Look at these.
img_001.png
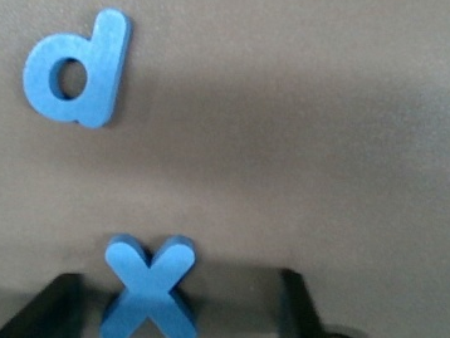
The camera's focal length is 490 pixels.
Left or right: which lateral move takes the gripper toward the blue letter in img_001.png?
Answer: Left
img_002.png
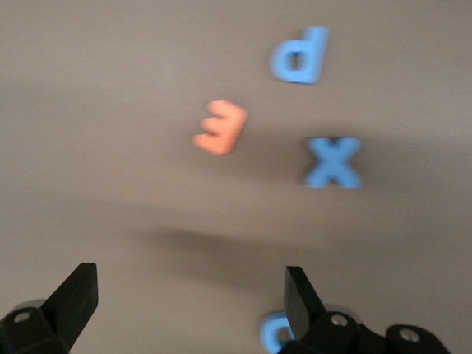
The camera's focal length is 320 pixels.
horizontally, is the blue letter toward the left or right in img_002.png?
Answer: Right
